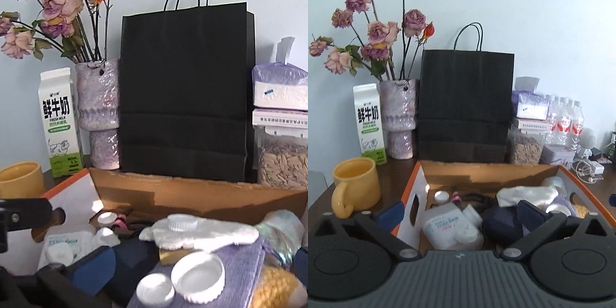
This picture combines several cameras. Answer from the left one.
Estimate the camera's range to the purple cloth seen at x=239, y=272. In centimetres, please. About 19.2 centimetres.
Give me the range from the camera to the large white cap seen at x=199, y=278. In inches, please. About 7.8 inches.
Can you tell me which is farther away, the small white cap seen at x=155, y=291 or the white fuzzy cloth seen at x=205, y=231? The white fuzzy cloth.
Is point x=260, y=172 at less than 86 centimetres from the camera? Yes.
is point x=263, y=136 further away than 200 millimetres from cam Yes.
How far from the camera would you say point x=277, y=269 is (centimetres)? About 19.2 centimetres.
